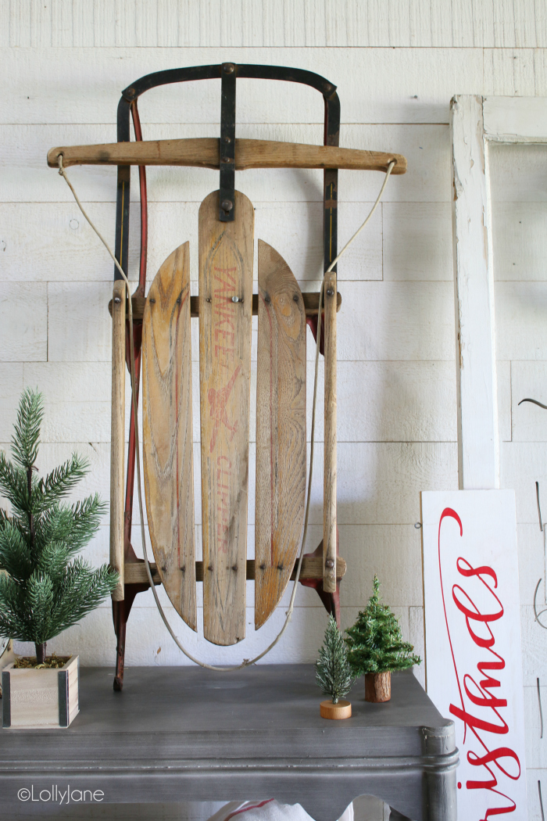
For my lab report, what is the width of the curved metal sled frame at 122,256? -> approximately 1.1 feet
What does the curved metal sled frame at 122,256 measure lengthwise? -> approximately 3.4 feet
